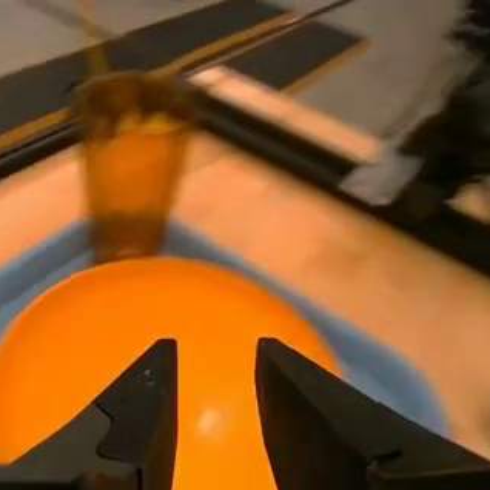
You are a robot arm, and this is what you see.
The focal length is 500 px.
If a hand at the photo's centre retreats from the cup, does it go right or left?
right
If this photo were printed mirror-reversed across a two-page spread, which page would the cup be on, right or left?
right
